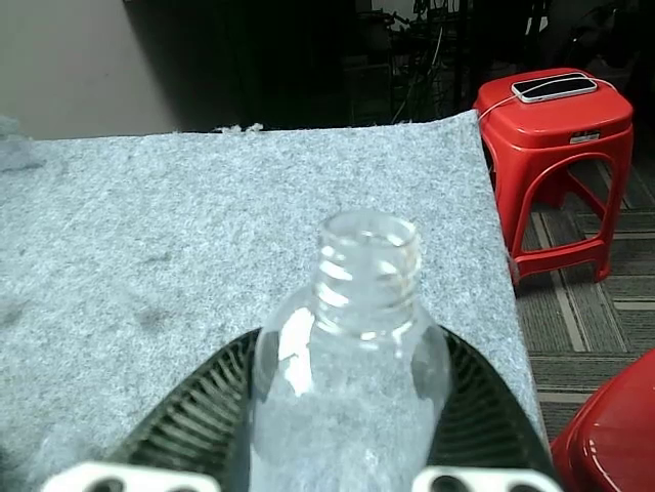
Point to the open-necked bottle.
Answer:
(366,257)

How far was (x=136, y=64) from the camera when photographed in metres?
0.99

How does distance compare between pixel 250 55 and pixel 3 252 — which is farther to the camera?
pixel 250 55

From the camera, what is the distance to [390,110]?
1865mm

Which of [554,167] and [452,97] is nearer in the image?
[554,167]

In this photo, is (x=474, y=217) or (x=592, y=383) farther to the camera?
(x=592, y=383)

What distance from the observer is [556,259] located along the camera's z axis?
1159mm

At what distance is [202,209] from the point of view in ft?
1.08

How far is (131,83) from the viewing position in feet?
3.18

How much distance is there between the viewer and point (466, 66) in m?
1.79

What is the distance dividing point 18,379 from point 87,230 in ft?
0.39

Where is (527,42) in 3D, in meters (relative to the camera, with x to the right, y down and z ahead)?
(0.669, -0.723, 1.644)

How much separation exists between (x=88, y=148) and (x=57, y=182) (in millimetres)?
53

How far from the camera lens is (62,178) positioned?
381 mm

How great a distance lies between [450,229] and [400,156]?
0.09 metres

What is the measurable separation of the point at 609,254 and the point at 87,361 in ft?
4.37

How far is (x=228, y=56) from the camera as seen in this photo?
107.4 cm

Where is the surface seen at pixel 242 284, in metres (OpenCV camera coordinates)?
(-0.057, 0.022, 0.273)
